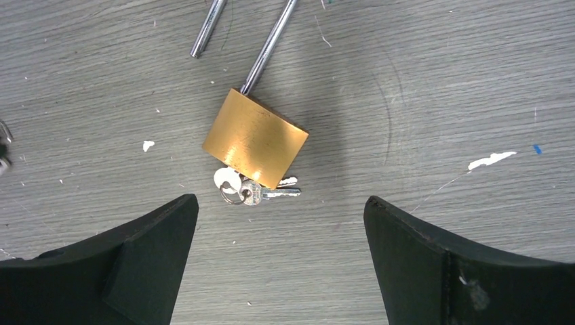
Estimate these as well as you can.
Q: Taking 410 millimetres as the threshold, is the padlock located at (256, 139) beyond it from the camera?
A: Nope
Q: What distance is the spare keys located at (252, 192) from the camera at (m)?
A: Approximately 0.210 metres
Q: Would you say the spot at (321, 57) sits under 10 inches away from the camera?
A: Yep
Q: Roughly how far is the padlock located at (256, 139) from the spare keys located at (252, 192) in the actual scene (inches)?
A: Approximately 1.8 inches
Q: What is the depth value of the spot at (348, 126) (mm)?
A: Approximately 193 millimetres
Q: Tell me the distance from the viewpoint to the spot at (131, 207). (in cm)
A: Approximately 22.8 centimetres
